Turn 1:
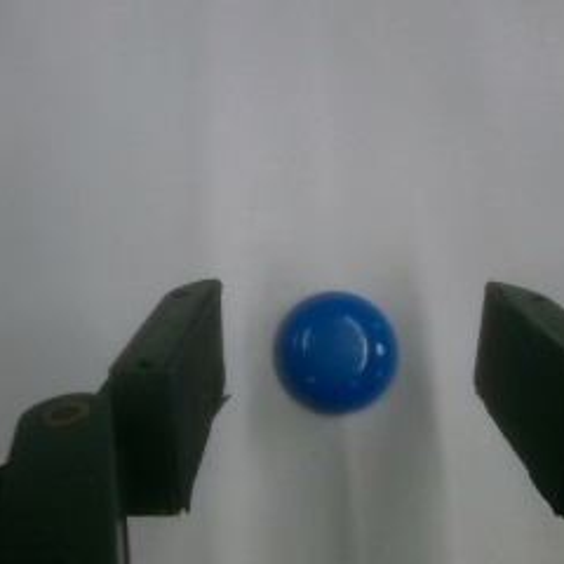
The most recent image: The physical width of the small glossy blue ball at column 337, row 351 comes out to 29 millimeters.
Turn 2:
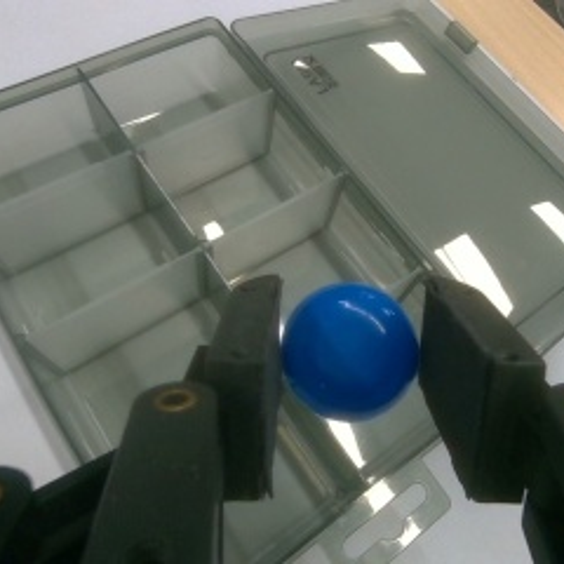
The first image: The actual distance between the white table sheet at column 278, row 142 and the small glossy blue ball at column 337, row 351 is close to 57 millimeters.
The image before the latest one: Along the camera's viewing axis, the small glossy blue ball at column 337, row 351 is 122 millimeters out.
